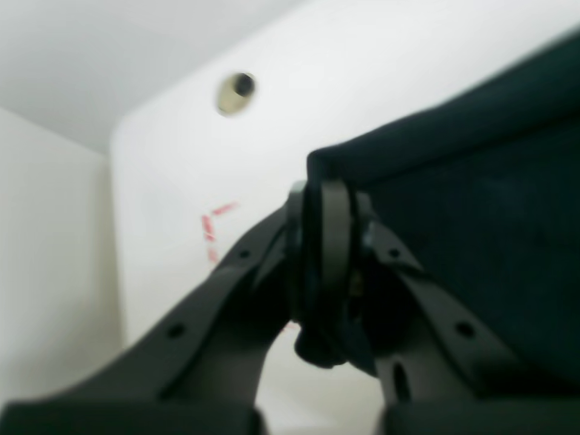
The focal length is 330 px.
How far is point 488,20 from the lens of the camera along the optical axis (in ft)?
1.070

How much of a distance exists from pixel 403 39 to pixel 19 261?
618 mm

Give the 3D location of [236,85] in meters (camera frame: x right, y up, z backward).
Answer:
(-0.076, 0.191, -0.489)

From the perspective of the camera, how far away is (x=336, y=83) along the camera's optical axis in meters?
0.399

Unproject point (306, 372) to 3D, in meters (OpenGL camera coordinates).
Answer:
(0.017, -0.153, -0.322)

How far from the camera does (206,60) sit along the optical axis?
0.538 meters

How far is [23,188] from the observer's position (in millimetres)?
562

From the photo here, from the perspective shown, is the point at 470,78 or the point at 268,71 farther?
the point at 268,71

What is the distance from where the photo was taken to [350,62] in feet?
1.307

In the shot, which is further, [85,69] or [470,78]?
[85,69]

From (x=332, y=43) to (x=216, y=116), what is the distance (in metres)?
0.190

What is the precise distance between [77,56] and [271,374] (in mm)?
529

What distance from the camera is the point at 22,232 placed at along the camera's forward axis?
0.543 metres

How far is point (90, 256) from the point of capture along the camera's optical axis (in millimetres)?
601

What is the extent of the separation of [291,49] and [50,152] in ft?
1.496

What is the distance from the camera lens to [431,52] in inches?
13.70

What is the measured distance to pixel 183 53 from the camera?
1.728 ft

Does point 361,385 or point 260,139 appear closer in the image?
point 361,385

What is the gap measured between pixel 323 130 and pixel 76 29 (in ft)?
1.252

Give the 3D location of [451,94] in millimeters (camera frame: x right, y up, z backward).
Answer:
(166, 127, -324)
